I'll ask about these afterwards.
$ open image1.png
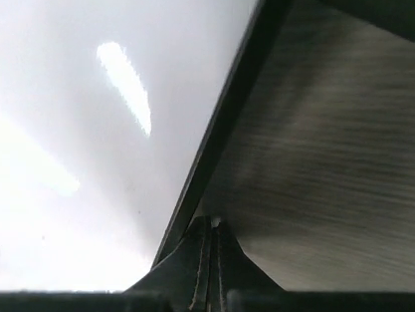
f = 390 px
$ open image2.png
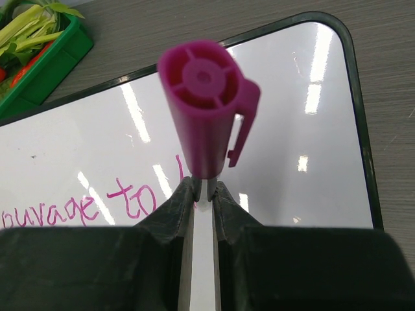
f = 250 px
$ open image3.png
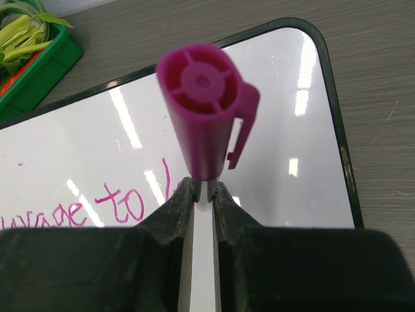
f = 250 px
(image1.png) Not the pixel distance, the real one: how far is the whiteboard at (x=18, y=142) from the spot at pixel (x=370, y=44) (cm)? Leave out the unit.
14.2

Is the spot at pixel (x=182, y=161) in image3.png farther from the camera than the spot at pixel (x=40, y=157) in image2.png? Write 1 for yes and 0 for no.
0

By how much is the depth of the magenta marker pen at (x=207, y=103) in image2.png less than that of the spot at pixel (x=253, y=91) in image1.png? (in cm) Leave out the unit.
5.7

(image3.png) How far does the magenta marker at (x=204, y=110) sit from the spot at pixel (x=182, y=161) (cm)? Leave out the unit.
13.2

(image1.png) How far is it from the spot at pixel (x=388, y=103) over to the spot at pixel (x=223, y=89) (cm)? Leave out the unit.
4.4

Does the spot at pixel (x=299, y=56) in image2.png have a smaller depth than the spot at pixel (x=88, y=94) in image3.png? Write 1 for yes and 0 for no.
1

